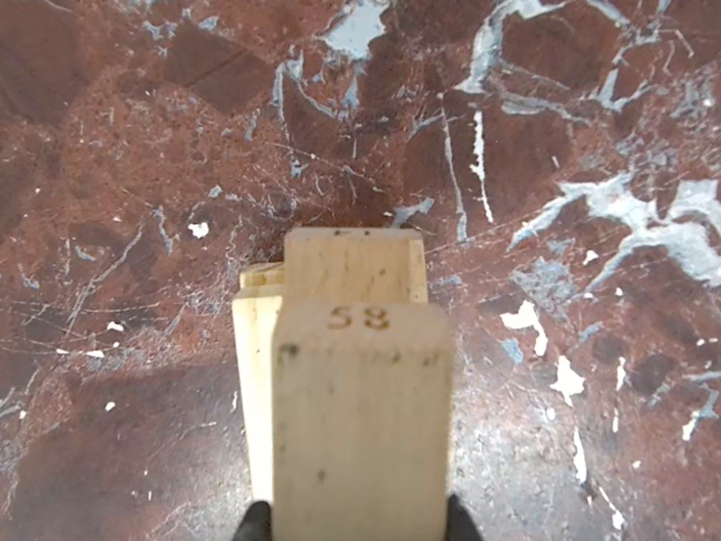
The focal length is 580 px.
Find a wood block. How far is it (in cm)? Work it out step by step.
Location: (362, 357)
Edge pixels: (274, 474), (447, 474)
Apparent size = 447 - 274 = 173 px
Physical size ≈ 2.4 cm
Distance = focal length · physical size / apparent size = 580 · 2.4 / 173 = 8.0 cm
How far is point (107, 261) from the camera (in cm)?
19.0
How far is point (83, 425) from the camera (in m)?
0.196
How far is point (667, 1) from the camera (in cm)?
17.4
